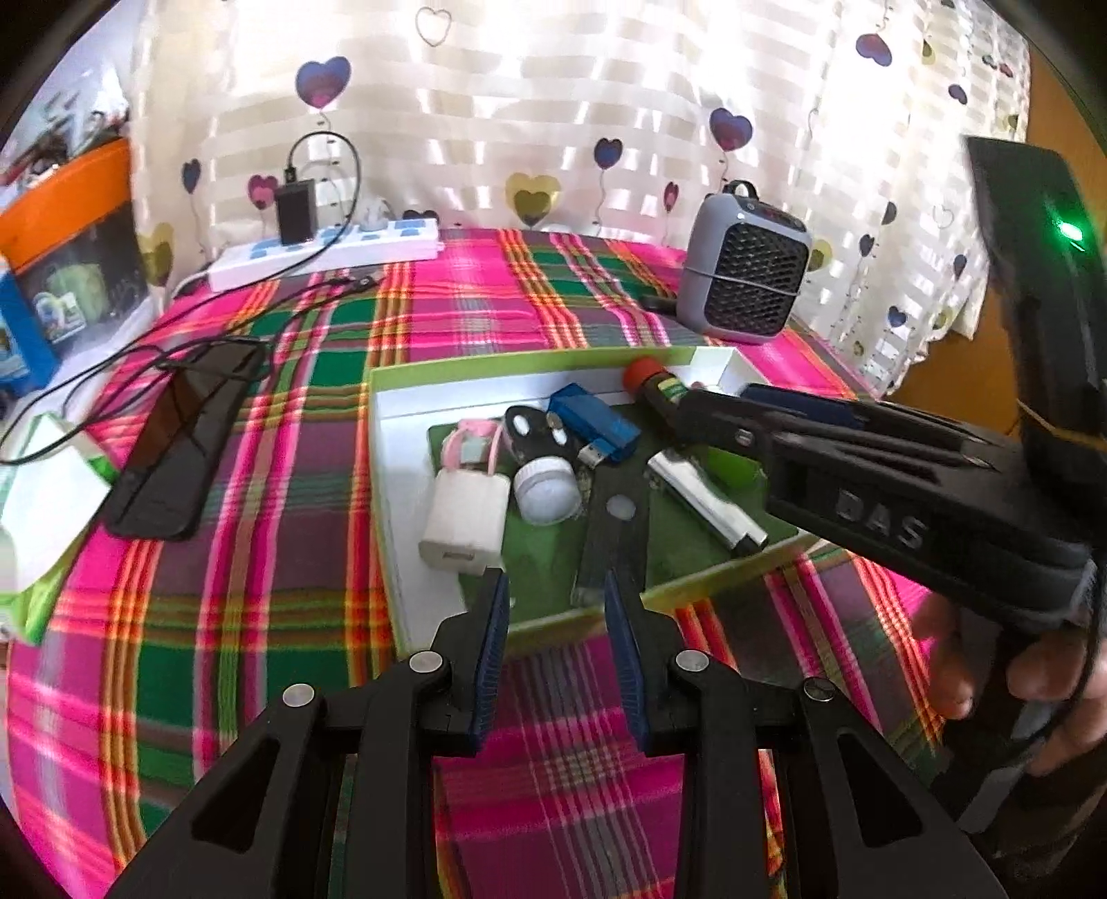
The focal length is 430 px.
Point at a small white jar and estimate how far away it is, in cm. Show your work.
Pixel: (547, 487)
Opposite edges: (537, 459), (556, 523)
Size in pixels = √((556 − 537)² + (523 − 459)²) = 67 px
True size ≈ 2.9 cm
Distance from the camera = focal length × true size ÷ size in pixels = 430 × 2.9 ÷ 67 = 18.6 cm
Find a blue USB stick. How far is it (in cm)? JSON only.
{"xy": [595, 425], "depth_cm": 22.1}
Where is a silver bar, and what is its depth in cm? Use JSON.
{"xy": [706, 498], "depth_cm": 20.8}
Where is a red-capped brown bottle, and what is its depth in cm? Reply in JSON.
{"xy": [647, 381], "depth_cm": 23.7}
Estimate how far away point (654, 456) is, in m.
0.22
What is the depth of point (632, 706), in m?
0.07
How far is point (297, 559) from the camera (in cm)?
16.0
